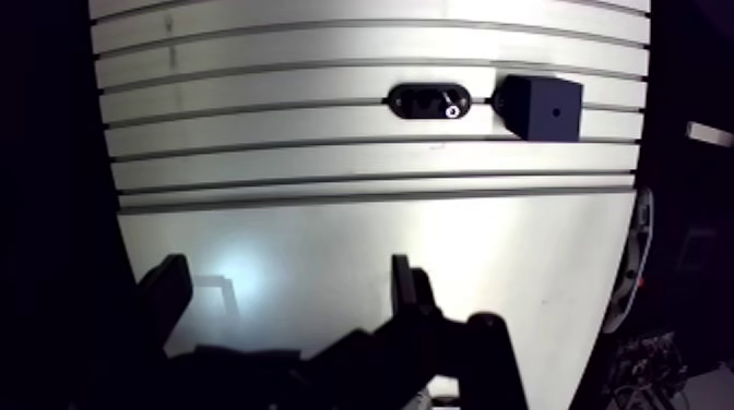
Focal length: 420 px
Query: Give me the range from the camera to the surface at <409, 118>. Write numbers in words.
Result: Fifty centimetres.
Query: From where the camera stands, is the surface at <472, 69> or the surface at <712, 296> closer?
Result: The surface at <472, 69>.
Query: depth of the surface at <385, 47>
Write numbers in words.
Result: Forty-eight centimetres.
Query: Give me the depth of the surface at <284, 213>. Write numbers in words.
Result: Fifty-five centimetres.
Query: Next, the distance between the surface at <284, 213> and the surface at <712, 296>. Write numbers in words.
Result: Two hundred eighty-one centimetres.
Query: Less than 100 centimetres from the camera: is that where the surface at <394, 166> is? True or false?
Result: True.
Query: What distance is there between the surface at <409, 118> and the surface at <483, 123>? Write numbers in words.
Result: Eleven centimetres.
